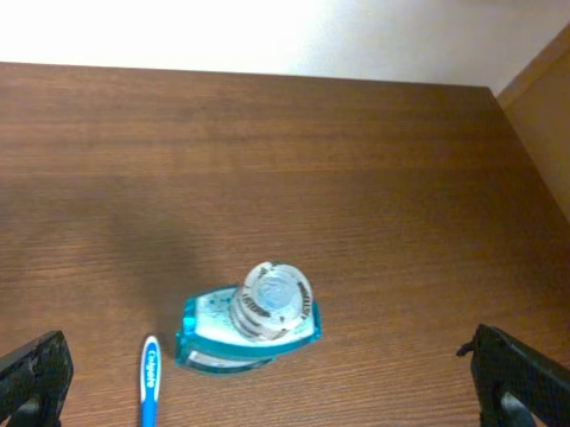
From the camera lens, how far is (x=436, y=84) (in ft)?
1.931

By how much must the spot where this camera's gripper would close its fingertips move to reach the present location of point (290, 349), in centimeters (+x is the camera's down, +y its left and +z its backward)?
(3.8, -1.0, -11.3)

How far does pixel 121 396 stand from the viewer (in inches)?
10.88

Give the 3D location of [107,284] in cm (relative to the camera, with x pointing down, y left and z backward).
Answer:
(5.9, 14.9, -31.1)

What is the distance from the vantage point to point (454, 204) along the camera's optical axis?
1.565 ft

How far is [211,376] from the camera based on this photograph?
0.992ft

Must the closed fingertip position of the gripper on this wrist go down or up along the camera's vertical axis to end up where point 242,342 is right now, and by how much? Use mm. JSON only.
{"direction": "down", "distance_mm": 31}

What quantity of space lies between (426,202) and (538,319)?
16.8 centimetres

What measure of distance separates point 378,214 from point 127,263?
266 millimetres

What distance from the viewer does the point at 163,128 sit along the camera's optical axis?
40.4cm

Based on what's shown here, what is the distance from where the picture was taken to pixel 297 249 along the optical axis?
382 mm

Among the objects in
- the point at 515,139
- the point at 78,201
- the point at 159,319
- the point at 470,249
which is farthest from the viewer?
the point at 515,139

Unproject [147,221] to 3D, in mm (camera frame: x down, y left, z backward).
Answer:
(7, 127, -348)

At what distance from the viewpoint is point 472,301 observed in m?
0.415

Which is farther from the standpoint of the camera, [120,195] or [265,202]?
[265,202]

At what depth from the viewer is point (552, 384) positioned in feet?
0.226

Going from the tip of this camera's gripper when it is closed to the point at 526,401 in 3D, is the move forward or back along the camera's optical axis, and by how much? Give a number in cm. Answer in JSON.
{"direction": "back", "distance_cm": 2.2}

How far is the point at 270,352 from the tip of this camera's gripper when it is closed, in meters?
0.117

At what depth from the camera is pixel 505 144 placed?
0.566m

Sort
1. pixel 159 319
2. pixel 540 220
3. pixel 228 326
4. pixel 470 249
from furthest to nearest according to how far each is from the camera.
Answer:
pixel 540 220 → pixel 470 249 → pixel 159 319 → pixel 228 326

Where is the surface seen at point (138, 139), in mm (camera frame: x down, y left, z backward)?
(-77, 152, -388)

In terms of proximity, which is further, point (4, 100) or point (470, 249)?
point (470, 249)

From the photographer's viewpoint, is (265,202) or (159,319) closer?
(159,319)

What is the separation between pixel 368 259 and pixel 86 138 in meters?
0.311

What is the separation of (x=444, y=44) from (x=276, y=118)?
0.257 meters

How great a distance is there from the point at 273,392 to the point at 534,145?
1.706 feet

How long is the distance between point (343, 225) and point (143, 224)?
0.666 ft
